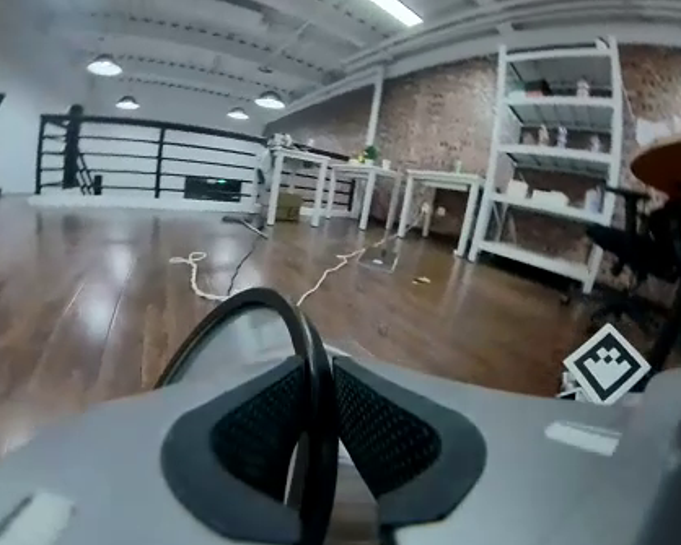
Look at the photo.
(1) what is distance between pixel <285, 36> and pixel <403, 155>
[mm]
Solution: about 2675 millimetres
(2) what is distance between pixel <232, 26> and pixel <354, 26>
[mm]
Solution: about 2042 millimetres
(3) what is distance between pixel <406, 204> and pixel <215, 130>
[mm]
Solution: about 2377 millimetres
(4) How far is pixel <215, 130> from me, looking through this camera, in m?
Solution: about 2.353 metres
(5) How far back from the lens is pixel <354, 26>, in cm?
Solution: about 243.6 centimetres
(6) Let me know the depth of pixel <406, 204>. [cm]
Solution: about 258.5 centimetres
